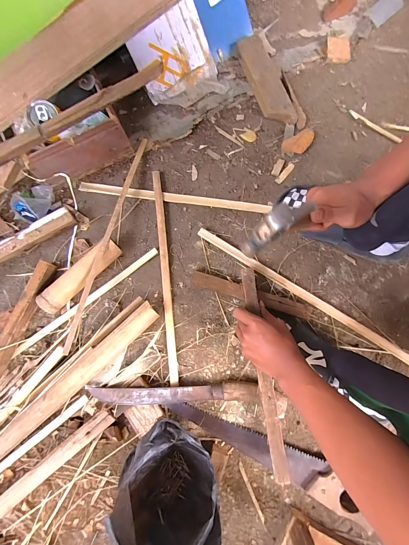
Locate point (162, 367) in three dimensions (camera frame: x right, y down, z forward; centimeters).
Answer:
(-8.4, 19.1, 50.1)

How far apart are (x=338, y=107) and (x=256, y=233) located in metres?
0.532

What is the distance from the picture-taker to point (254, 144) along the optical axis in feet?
1.913

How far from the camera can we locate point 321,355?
422mm

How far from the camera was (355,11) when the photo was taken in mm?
661

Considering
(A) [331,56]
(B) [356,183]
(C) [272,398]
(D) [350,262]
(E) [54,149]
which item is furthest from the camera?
(A) [331,56]

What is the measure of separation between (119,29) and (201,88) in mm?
221

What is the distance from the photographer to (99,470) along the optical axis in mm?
469

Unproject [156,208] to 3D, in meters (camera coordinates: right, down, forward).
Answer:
(-0.105, -0.141, 0.552)

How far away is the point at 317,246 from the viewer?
0.533 meters

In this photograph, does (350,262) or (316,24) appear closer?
(350,262)

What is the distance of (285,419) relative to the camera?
1.560ft

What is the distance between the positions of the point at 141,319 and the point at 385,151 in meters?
0.657

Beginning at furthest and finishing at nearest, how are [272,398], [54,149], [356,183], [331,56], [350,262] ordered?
[331,56] → [350,262] → [54,149] → [272,398] → [356,183]

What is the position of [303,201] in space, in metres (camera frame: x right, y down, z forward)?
(0.202, -0.145, 0.512)

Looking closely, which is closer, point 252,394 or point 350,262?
point 252,394

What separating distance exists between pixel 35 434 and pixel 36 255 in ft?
1.148

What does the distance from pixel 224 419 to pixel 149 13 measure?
0.735 meters

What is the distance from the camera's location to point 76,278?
49.2 centimetres

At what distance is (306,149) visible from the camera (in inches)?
22.45

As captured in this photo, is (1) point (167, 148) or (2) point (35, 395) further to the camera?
(1) point (167, 148)

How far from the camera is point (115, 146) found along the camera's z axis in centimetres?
52.9

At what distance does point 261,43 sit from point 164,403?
82.9cm
